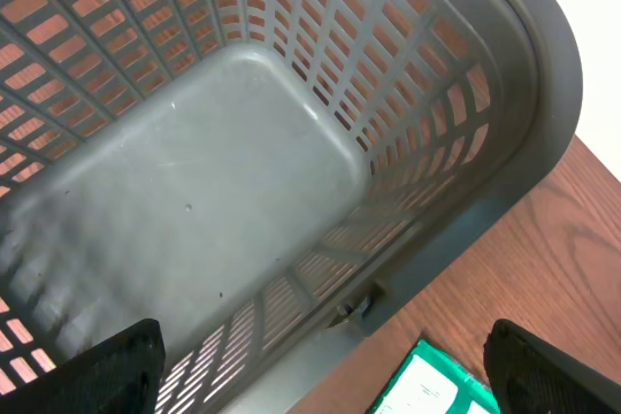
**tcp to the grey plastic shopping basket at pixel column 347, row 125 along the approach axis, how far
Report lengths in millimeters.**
The approach-axis offset between the TCP and the grey plastic shopping basket at pixel column 347, row 125 is 350 mm.

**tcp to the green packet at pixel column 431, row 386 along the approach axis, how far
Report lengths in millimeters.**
The approach-axis offset between the TCP and the green packet at pixel column 431, row 386 is 209 mm.

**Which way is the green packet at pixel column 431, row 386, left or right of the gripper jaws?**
The green packet at pixel column 431, row 386 lies to the gripper's right.

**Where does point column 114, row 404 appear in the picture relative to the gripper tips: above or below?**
In the picture, point column 114, row 404 is below the gripper tips.

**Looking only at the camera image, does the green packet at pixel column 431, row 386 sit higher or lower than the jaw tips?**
In the camera image, the green packet at pixel column 431, row 386 appears lower than the jaw tips.

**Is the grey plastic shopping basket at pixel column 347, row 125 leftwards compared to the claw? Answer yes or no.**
no

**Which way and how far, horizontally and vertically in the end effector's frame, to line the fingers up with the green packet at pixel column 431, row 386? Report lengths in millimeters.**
The alignment correction needed for the green packet at pixel column 431, row 386 in the tool frame is 119 mm right and 284 mm down.

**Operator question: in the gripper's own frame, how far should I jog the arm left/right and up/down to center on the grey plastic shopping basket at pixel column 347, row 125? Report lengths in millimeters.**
To center the grey plastic shopping basket at pixel column 347, row 125 on the tool axis, the gripper moves 28 mm right and 31 mm down.

